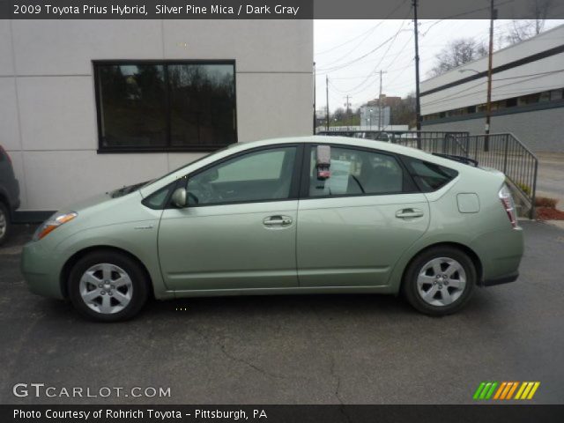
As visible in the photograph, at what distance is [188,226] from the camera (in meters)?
3.62

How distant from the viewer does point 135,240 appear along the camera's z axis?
360 centimetres

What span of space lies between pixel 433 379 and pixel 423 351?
1.24 ft

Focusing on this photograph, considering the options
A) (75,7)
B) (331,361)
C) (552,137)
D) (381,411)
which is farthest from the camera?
(552,137)

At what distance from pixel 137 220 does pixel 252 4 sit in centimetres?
539

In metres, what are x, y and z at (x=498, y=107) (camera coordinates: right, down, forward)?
(21.01, -10.05, 41.06)

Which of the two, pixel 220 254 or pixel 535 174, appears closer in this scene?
pixel 220 254

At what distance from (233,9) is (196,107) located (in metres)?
1.84

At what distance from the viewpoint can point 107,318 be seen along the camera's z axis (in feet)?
12.2

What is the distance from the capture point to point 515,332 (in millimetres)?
3623

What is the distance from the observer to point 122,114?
785cm

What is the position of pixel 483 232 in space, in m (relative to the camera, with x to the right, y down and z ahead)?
(1.79, 0.18, 3.75)

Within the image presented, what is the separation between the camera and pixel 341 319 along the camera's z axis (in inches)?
152

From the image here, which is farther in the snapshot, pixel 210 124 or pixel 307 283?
pixel 210 124

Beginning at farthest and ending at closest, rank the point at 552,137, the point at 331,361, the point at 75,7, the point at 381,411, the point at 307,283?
1. the point at 552,137
2. the point at 75,7
3. the point at 307,283
4. the point at 331,361
5. the point at 381,411

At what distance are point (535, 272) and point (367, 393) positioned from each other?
353cm

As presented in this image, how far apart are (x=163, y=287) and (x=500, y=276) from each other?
3.05 meters

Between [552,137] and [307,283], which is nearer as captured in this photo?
[307,283]

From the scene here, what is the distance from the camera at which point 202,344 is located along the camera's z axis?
3432mm

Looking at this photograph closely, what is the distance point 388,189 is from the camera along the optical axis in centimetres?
383

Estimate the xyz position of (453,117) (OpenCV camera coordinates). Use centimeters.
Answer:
(2090, -1144, 5156)

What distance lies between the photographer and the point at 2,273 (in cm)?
523

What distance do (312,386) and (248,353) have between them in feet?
2.07
